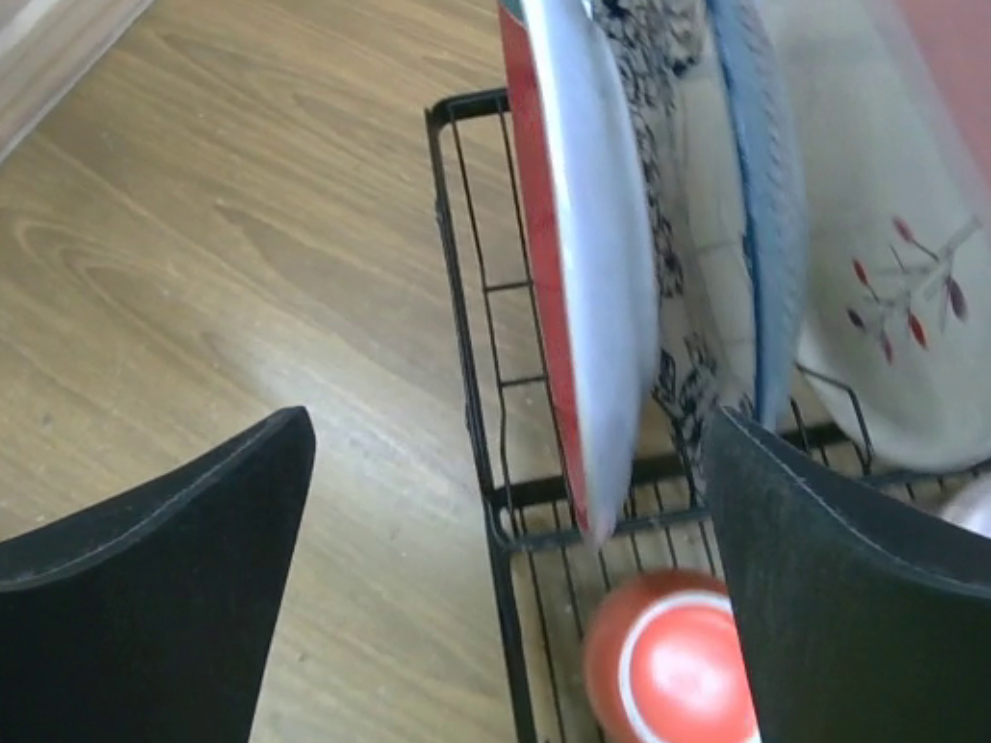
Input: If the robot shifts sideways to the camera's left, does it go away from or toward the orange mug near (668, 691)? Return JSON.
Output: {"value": "away from"}
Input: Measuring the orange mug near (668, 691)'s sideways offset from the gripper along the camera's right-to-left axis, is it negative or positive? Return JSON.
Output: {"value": "negative"}
